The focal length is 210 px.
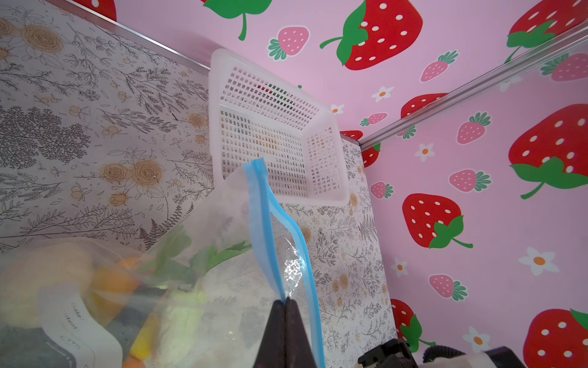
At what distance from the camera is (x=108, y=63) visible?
13.69 inches

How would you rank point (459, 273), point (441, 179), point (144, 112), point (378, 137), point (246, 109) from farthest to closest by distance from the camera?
point (378, 137) > point (441, 179) > point (459, 273) > point (246, 109) > point (144, 112)

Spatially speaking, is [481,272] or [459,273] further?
[459,273]

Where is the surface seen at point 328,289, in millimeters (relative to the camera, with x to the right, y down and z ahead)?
(113, 235, 540)

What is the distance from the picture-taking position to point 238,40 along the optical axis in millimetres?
446

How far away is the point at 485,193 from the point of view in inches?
23.67

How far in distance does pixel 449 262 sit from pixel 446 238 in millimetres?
68

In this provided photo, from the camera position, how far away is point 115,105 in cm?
33.8

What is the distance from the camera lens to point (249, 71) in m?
0.420

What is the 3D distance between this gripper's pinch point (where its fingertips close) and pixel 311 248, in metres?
0.456

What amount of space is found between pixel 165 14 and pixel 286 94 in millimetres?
268

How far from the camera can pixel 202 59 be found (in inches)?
18.50

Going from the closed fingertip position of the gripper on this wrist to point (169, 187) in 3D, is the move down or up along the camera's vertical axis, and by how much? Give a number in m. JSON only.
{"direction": "up", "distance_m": 0.061}

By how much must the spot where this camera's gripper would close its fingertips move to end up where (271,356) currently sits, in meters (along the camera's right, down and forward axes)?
(-0.003, -0.004, -0.030)

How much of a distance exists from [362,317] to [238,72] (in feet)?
2.203

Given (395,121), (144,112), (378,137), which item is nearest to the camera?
(144,112)

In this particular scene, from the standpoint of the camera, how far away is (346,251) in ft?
2.057

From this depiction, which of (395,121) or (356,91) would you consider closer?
(356,91)

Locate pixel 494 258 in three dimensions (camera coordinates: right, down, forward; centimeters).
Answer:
(58.4, 16.8, 57.2)

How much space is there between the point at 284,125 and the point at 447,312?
0.735m

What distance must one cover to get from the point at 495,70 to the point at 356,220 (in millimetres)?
566

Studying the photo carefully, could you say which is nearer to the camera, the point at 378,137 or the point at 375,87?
the point at 375,87

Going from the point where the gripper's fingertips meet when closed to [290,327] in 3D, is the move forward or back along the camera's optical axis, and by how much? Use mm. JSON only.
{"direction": "back", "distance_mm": 19}

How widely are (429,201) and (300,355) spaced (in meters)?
0.811

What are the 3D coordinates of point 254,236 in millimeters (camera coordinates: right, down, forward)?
(-16, 21, 108)

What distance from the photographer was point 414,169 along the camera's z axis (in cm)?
75.6

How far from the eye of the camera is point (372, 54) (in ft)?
1.686
